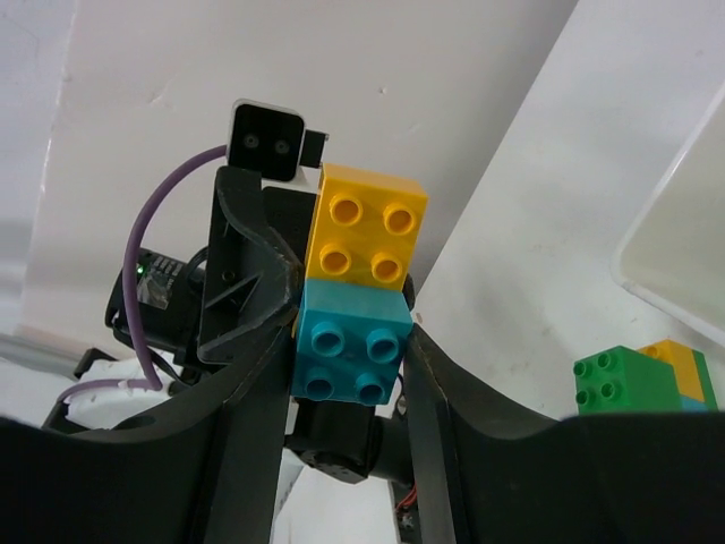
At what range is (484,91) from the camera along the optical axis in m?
0.633

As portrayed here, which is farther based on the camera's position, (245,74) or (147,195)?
(147,195)

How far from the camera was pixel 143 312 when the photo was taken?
276 mm

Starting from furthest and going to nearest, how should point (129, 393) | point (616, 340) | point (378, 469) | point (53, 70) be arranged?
point (53, 70) > point (378, 469) > point (129, 393) > point (616, 340)

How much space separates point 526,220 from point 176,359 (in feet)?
1.186

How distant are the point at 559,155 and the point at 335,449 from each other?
36.5 centimetres

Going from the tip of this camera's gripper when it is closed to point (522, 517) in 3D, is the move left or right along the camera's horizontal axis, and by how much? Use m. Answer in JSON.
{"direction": "right", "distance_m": 0.020}

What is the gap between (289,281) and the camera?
146mm

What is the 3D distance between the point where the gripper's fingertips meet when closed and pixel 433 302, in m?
0.484

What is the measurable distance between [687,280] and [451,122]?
1.597 ft

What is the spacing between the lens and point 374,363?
0.132 meters

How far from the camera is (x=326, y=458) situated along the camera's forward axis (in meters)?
0.422

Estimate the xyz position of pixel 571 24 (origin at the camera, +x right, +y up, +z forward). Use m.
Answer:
(0.245, 0.297, 0.524)

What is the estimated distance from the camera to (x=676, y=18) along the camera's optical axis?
363mm

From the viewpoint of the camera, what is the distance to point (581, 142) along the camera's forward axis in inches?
16.72

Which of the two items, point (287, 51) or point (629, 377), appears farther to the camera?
point (287, 51)

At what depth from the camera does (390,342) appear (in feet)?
0.430

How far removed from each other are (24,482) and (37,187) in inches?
32.02

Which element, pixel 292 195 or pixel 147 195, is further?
pixel 147 195

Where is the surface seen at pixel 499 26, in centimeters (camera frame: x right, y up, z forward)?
(18.1, 33.5, 59.7)

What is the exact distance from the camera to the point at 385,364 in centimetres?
13.2

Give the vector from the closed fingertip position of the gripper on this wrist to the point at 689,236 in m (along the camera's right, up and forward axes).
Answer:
(0.160, 0.038, 0.062)

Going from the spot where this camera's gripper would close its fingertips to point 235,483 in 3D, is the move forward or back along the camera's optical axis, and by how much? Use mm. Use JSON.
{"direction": "back", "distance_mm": 75}

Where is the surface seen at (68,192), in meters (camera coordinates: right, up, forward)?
(-0.427, 0.120, 0.638)

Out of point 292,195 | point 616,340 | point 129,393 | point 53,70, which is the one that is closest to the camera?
point 292,195

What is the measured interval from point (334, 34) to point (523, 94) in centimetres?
27.9

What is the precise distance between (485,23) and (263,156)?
0.476 metres
